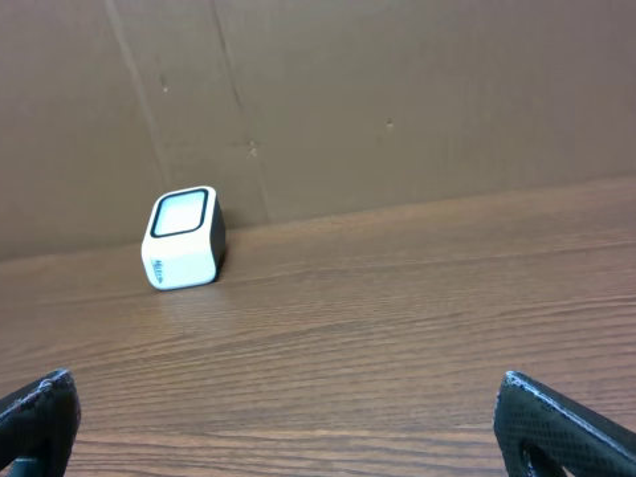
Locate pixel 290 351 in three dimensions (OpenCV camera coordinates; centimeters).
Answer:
(-2.5, 10.2, 38.7)

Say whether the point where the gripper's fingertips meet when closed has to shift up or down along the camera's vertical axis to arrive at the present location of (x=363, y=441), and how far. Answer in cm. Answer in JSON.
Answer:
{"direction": "down", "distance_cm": 10.3}

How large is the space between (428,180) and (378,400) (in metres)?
0.37

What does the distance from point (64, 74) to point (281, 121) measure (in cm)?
32.8

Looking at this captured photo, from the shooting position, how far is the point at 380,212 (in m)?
0.62

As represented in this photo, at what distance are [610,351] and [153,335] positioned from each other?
40.6 centimetres

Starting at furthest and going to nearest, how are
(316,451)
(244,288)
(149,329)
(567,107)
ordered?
(567,107), (244,288), (149,329), (316,451)

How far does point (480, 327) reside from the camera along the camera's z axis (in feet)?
1.22

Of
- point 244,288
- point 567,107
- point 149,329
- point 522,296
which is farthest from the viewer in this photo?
point 567,107

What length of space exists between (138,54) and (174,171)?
0.17 metres

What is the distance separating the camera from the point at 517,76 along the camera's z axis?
21.28 inches

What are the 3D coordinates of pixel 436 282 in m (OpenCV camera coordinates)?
(0.117, 0.044, 0.440)

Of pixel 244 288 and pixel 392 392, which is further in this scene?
pixel 244 288

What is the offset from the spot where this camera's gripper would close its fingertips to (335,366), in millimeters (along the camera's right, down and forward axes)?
(22, 72, 265)

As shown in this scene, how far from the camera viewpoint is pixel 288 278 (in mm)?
500

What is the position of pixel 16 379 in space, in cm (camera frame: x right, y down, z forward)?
(-31.2, 14.7, 41.9)

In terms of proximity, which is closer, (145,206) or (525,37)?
(525,37)

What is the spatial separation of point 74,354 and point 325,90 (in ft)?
1.44

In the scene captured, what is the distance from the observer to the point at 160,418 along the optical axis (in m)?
0.34

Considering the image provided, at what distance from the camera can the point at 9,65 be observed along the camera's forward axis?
0.60 meters

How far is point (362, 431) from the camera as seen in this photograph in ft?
0.98

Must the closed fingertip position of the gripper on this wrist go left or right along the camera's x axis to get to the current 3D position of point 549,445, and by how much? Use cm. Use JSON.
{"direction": "right", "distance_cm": 4.9}

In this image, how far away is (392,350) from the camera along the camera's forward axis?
14.35 inches

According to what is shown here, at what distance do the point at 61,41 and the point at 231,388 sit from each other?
0.55 meters

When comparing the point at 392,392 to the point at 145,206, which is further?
the point at 145,206

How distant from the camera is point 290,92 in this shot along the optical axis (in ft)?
1.89

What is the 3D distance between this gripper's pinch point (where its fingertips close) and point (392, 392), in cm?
25.3
